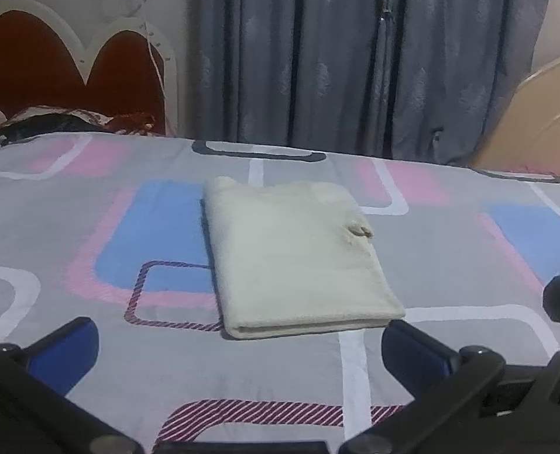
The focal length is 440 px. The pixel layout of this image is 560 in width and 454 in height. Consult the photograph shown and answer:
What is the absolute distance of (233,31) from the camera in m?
1.416

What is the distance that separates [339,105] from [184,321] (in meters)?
1.347

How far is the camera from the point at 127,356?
34.2 centimetres

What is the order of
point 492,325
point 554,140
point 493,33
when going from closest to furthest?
point 492,325, point 493,33, point 554,140

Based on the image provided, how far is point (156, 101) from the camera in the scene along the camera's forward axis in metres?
1.574

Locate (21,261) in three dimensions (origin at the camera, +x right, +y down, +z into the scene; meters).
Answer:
(-0.288, 0.040, 0.426)

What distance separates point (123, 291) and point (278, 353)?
0.561ft

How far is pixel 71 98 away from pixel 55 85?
0.308ft

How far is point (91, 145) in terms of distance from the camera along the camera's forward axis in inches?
28.59

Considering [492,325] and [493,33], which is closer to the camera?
[492,325]

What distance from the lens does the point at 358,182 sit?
694 millimetres

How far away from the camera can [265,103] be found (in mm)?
1536

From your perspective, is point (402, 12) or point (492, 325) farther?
point (402, 12)

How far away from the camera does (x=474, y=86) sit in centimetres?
145.4

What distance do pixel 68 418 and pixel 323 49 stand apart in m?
1.572

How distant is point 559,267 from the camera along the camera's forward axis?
51.5 centimetres

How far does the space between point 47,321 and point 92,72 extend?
145.3cm

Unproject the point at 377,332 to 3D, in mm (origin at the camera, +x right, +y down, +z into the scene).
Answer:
(93, 99, 396)

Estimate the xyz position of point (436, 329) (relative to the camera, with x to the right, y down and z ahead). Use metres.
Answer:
(0.156, 0.101, 0.404)

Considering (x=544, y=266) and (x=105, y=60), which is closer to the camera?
(x=544, y=266)

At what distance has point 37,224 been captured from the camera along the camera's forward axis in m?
0.492

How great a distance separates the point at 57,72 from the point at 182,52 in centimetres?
52.8

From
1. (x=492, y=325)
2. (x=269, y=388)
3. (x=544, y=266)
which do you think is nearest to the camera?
(x=269, y=388)
